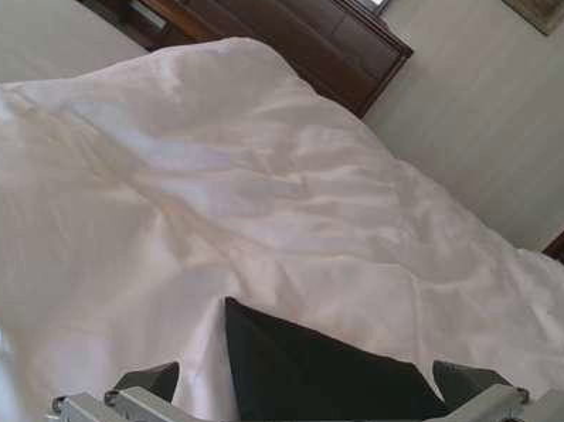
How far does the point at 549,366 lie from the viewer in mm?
831

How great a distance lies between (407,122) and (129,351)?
338.5cm

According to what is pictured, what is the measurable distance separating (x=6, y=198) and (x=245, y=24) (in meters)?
2.807

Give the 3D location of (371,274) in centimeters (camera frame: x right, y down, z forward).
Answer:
(10.8, 7.6, 66.7)

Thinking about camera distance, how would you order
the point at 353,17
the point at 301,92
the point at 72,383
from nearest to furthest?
the point at 72,383
the point at 301,92
the point at 353,17

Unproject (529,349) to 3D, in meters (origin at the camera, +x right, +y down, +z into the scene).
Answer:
(0.374, 0.209, 0.833)

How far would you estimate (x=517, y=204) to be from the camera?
3.626 metres

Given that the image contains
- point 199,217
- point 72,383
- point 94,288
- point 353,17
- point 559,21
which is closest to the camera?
point 72,383

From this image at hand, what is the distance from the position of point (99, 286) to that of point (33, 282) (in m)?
0.055

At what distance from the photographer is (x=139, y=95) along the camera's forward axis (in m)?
0.639

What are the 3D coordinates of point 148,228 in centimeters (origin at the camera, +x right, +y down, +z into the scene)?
(-11.0, 1.5, 46.0)

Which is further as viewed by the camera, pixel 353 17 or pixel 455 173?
pixel 455 173

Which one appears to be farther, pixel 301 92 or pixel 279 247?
pixel 301 92

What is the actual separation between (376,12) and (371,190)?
261.5 centimetres

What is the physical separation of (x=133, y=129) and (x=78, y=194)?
200 mm

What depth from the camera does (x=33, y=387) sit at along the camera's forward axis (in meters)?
0.266

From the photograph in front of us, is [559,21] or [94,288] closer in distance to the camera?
[94,288]

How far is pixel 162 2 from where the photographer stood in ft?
5.147

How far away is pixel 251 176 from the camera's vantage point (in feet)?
2.297

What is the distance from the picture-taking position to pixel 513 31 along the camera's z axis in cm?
330.8

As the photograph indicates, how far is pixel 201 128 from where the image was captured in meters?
0.735

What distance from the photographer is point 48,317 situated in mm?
302

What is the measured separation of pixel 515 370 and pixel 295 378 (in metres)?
0.431
